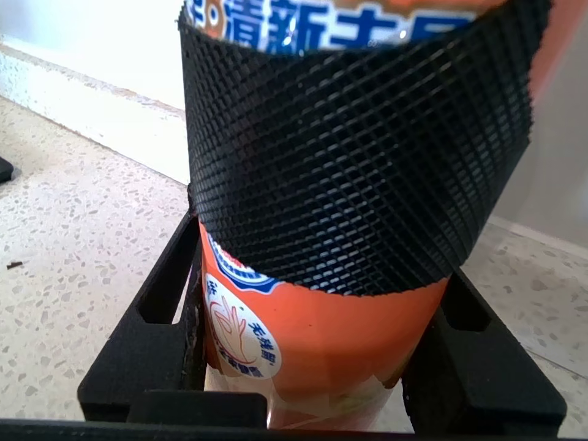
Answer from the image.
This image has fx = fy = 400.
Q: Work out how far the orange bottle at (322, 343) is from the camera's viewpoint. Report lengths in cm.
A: 8 cm
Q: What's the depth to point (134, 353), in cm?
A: 8 cm
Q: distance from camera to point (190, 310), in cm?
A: 9 cm
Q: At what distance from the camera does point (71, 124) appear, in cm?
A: 28 cm
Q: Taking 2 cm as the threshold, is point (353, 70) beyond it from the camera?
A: yes
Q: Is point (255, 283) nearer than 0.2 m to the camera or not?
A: yes
